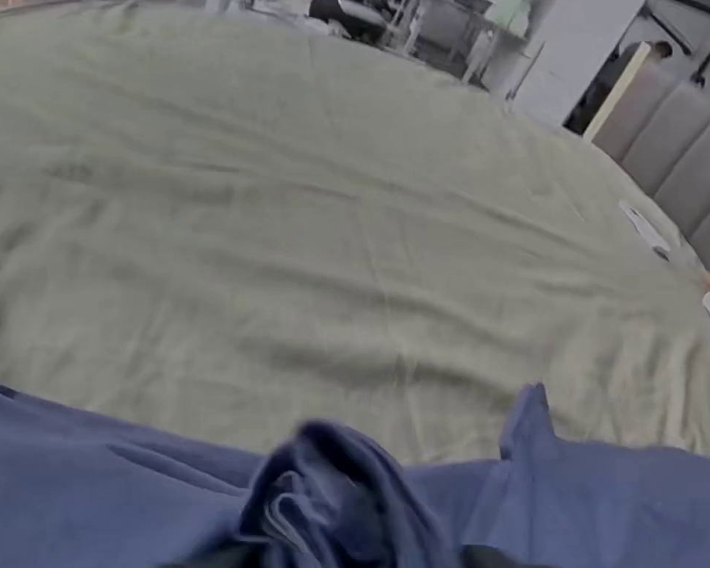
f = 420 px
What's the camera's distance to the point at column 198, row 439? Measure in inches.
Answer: About 5.5 inches
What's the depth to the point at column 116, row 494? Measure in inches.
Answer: About 4.0 inches
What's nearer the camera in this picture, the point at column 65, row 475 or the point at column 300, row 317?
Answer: The point at column 65, row 475
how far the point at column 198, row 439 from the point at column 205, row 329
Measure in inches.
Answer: About 2.1 inches
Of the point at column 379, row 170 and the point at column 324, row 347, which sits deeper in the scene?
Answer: The point at column 379, row 170
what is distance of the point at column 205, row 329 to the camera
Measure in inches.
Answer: About 7.0 inches
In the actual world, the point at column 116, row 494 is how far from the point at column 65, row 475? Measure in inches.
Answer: About 0.7 inches
